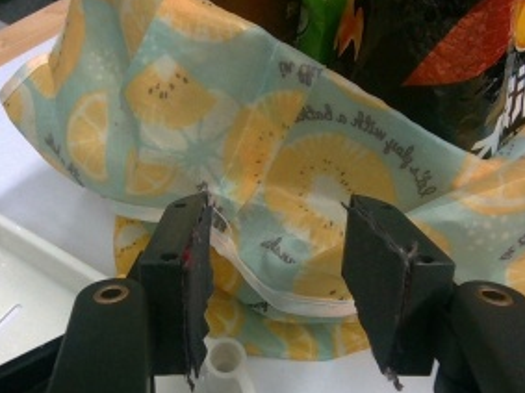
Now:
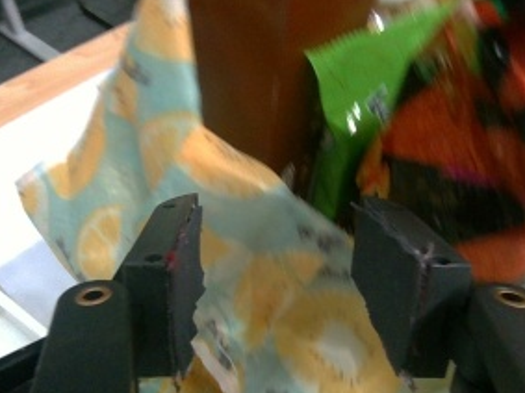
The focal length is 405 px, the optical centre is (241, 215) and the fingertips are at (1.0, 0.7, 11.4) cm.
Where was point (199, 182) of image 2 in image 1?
[180, 31]
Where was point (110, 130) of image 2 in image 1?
[89, 14]
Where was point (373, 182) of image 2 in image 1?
[350, 35]
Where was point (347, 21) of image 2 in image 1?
out of view
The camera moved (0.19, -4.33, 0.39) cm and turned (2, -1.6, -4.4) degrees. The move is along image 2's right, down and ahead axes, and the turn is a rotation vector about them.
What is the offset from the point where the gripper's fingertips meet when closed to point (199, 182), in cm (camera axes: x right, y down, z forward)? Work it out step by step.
In image 1: (180, 31)
Lens distortion: small
With the camera's turn undone = (180, 31) rotated by (-2, 1.6, 4.4) degrees = (206, 45)
Disparity in y = 45 - 182 = -137 px
Pixels from centre = 45 - 215 = -170 px
Depth = (focal length · move down - pixels from centre · move ahead) / disparity = (405 · (-4.33) - (-170) · 0.39) / (-137) = (-1753.65 - (-66.3)) / (-137) = -1687.35 / (-137) = 12.3 cm
Right of the camera = (x - centre x) · depth / focal length = (199 - 241) · 12.3 / 405 = -1.3 cm
Down from the camera = (y - centre y) · depth / focal length = (182 - 215) · 12.3 / 405 = -1.0 cm
Offset = (right, down, depth) - fingertips = (-1.3, -1.0, 12.3) - (1.0, 0.7, 11.4) = (-2.3, -1.7, 0.9) cm
Between the fingers? maybe
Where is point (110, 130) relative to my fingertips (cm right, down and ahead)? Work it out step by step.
In image 1: (89, 14)
Lens distortion: small
With the camera's turn undone = (89, 14) rotated by (-2, 1.6, 4.4) degrees = (119, 23)
Disparity in y = 23 - 130 = -107 px
Pixels from centre = 23 - 215 = -192 px
Depth = (focal length · move down - pixels from centre · move ahead) / disparity = (405 · (-4.33) - (-192) · 0.39) / (-107) = (-1753.65 - (-74.88)) / (-107) = -1678.77 / (-107) = 15.7 cm
Right of the camera = (x - centre x) · depth / focal length = (110 - 241) · 15.7 / 405 = -5.1 cm
Down from the camera = (y - centre y) · depth / focal length = (130 - 215) · 15.7 / 405 = -3.3 cm
Offset = (right, down, depth) - fingertips = (-5.1, -3.3, 15.7) - (1.0, 0.7, 11.4) = (-6.1, -4.0, 4.3) cm
Between the fingers? no
